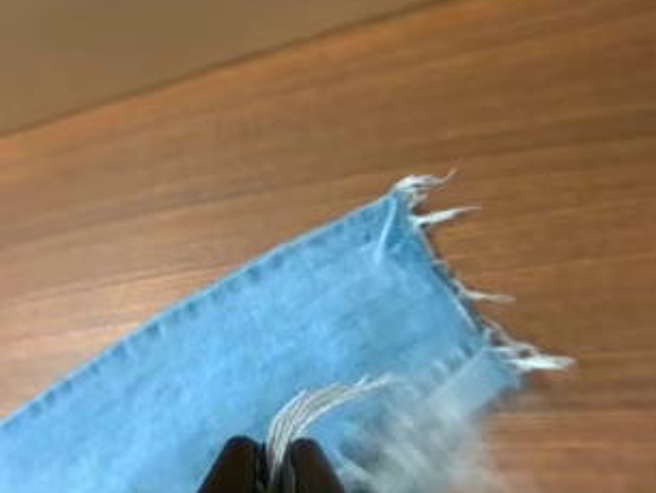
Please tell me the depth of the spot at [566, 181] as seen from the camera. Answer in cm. 35.0cm
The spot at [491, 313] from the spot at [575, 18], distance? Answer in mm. 162mm
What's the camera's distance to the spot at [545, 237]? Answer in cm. 34.6cm
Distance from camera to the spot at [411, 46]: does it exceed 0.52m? no
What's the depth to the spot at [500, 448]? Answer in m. 0.327m
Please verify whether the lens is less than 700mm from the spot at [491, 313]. yes
